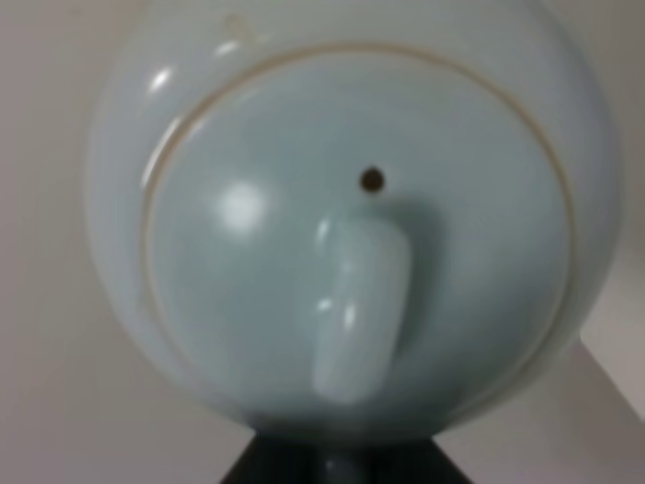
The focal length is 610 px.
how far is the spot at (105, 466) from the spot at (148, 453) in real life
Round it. approx 2 centimetres
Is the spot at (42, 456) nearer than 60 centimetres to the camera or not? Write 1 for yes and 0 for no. 1
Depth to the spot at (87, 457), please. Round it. The depth is 26 centimetres.
